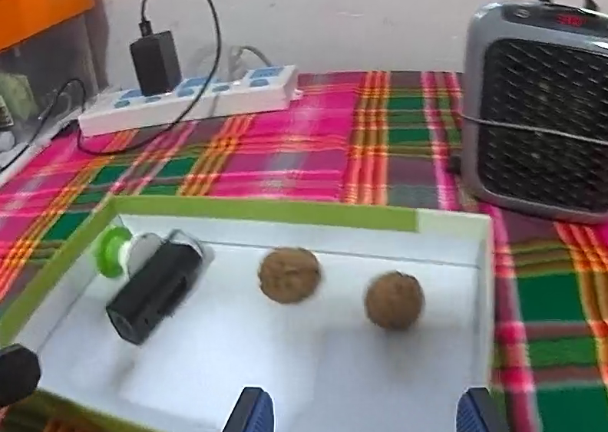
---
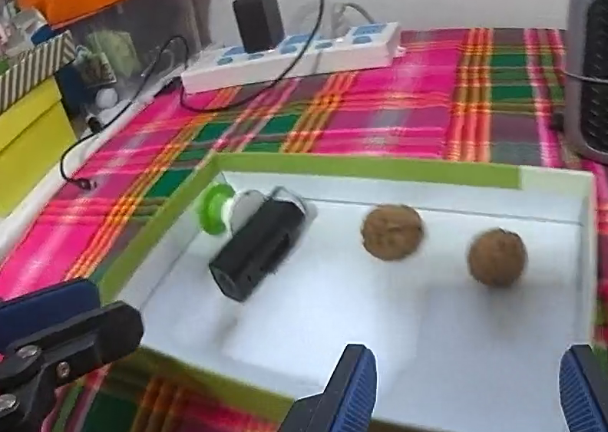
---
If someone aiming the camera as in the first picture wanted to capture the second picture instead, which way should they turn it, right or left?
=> Left
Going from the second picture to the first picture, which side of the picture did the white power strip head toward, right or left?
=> Left
